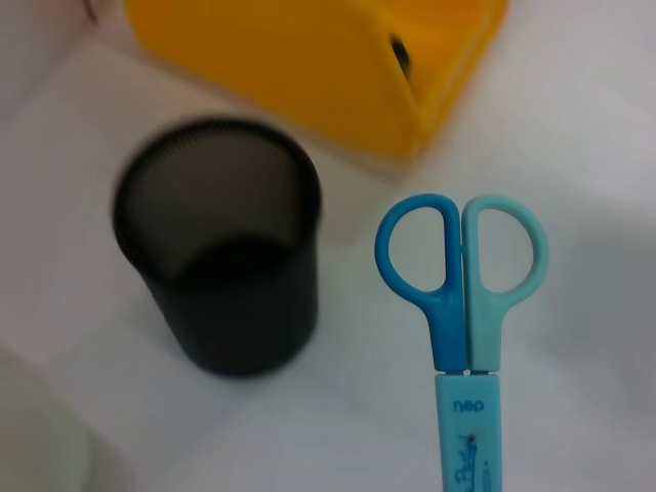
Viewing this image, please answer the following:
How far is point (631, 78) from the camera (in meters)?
0.397

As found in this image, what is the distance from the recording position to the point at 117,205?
243 millimetres

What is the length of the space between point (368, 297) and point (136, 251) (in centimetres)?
13.4

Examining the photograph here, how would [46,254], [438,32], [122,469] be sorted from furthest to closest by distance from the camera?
[438,32]
[46,254]
[122,469]

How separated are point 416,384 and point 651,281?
0.459 feet

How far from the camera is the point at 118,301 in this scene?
0.331 m

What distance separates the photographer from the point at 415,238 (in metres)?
0.348

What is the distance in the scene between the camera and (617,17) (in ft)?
1.375

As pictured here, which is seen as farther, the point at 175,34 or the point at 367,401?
the point at 175,34

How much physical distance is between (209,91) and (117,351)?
17.3cm

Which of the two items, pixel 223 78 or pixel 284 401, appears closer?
pixel 284 401

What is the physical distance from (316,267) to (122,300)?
0.114 metres

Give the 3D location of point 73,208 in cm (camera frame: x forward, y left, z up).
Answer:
(35.6, 14.0, 2.3)

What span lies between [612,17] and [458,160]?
0.159 meters

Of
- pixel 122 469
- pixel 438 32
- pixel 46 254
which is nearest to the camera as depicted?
pixel 122 469

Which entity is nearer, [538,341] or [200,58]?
[538,341]

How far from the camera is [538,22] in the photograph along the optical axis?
41.8cm

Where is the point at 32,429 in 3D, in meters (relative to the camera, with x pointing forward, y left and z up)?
(0.291, 0.133, -0.084)

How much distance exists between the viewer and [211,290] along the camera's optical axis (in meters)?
0.229

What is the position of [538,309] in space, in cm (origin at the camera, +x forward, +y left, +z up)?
(32.9, -11.4, -3.2)

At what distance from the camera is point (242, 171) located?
0.912ft

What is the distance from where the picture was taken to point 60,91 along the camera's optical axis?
1.291 feet

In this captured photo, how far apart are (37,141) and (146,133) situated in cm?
6.4
